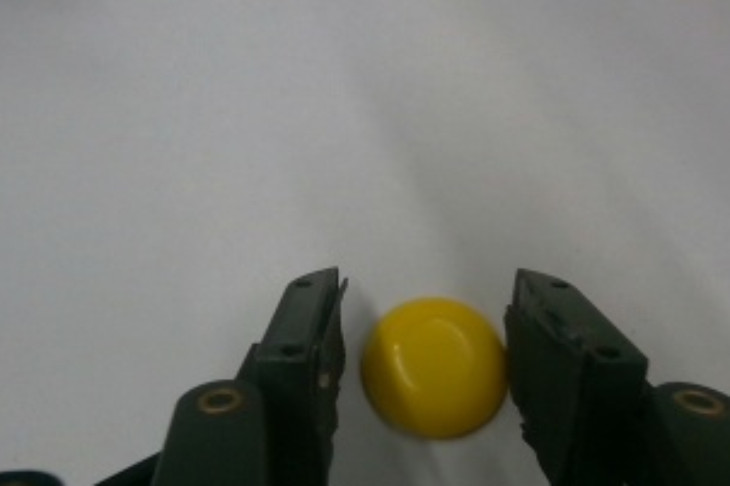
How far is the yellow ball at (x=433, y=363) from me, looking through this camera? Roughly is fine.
roughly 9 centimetres
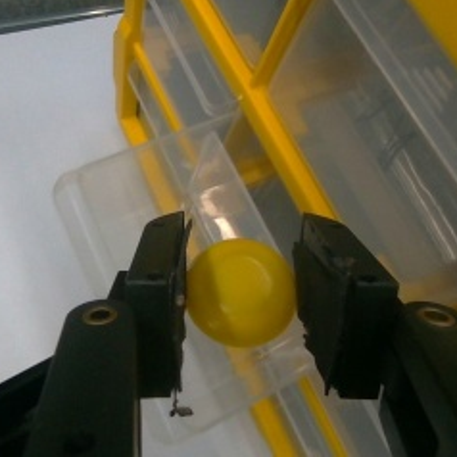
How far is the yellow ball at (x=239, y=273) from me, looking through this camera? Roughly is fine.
roughly 9 centimetres
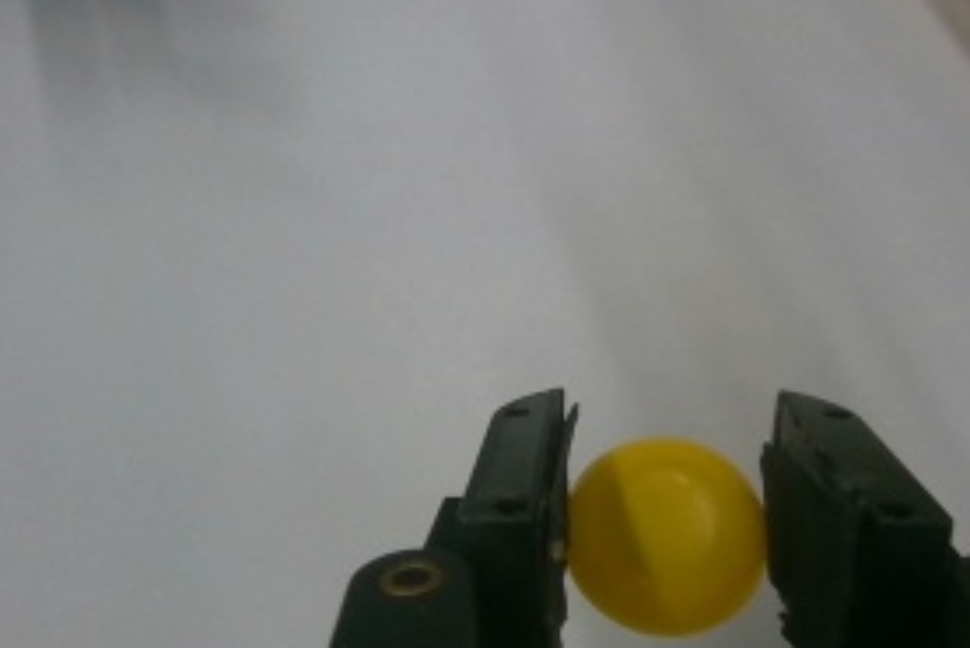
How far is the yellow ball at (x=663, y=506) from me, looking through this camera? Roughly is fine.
roughly 9 centimetres
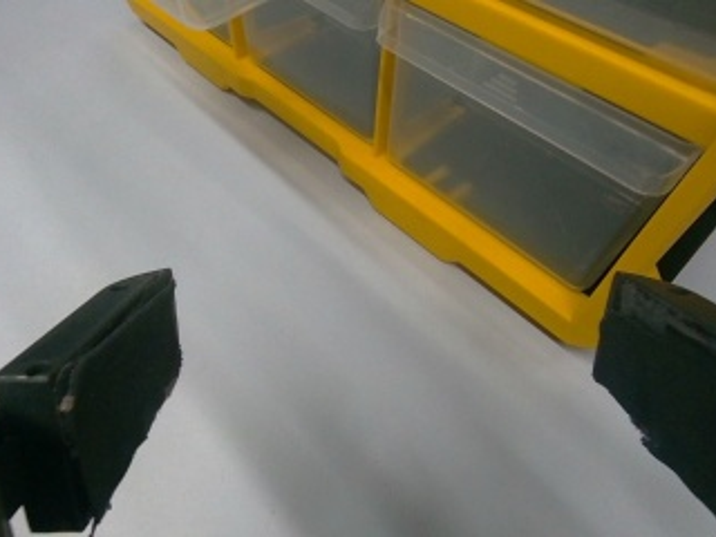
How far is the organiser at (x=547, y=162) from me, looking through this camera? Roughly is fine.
roughly 17 centimetres
